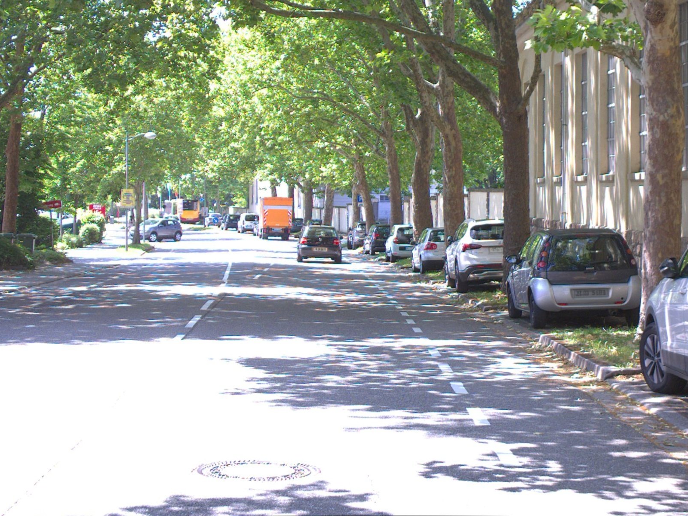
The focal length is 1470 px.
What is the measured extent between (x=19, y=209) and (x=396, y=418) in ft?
140

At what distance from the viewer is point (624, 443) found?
10689 millimetres

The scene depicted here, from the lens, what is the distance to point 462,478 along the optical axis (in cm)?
906

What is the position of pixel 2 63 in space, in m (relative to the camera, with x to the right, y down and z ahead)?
(-10.28, -5.83, 44.57)

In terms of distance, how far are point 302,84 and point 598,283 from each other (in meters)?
41.9

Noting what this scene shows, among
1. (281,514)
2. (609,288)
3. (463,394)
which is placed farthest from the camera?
(609,288)

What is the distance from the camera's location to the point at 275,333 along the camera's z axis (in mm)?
20788

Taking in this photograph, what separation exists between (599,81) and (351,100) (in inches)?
1018

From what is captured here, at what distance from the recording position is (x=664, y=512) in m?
8.06

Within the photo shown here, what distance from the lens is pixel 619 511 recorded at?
8.11m

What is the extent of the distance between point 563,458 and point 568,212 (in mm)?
33541

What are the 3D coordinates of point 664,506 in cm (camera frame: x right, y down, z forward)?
(181, 140, 830)

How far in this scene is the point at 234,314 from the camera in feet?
80.5

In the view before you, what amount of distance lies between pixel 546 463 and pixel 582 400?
135 inches

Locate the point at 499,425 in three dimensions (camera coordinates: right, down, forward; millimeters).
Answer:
(1217, 1305, 11564)

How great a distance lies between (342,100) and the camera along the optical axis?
2500 inches

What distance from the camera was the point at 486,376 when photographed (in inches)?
603

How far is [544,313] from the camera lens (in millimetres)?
22100

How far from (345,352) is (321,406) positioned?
5.44 metres

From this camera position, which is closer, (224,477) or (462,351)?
(224,477)

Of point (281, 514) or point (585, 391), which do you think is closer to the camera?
point (281, 514)

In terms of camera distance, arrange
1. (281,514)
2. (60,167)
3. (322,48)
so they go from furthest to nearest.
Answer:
1. (60,167)
2. (322,48)
3. (281,514)

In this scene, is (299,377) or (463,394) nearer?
(463,394)
